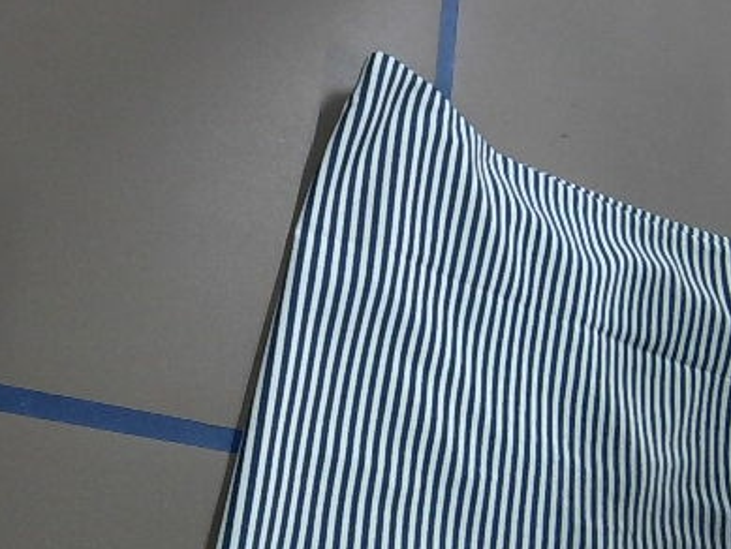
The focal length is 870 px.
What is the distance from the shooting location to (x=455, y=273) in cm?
41.2

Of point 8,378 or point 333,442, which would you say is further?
point 333,442

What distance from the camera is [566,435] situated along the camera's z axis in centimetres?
41.8

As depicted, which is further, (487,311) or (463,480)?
(487,311)

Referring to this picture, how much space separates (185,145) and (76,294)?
0.267 feet

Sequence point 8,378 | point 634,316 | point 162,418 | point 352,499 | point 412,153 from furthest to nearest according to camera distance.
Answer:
point 634,316
point 412,153
point 352,499
point 162,418
point 8,378

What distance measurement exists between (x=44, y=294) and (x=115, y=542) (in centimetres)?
9.8

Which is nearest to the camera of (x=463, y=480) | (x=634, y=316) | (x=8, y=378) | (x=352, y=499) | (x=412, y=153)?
(x=8, y=378)

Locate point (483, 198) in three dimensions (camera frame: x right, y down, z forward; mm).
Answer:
(57, -37, 431)

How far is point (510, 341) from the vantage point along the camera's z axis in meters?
0.417

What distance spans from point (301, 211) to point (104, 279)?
94 mm

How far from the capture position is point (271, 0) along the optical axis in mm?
411

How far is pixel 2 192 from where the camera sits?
332 mm

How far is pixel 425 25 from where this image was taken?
1.473 feet

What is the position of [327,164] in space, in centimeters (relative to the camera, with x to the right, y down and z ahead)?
(-1.7, -5.0, 39.5)

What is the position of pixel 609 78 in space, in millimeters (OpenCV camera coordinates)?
(133, -108, 496)

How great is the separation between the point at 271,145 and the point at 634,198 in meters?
0.206

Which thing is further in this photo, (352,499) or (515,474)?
(515,474)

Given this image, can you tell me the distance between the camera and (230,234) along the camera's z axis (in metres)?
0.370

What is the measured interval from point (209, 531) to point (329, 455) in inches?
2.31

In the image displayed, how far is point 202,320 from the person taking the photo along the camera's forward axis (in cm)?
35.5

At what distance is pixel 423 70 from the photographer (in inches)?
17.37

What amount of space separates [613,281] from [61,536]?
290 mm
